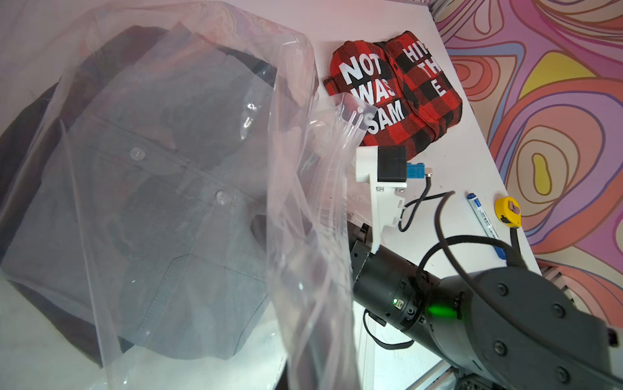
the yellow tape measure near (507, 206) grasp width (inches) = 2.2
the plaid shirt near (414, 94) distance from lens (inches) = 18.5
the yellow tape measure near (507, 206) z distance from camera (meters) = 0.487
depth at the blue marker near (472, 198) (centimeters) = 46.6
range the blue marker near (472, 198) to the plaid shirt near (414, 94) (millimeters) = 244
